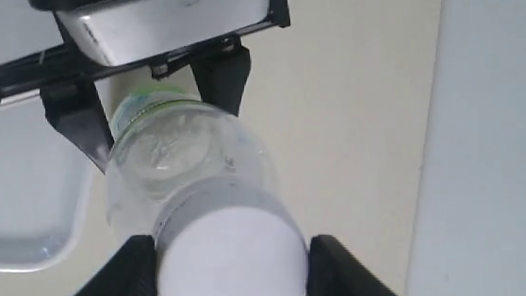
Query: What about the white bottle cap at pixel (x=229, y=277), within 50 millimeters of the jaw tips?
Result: Yes.
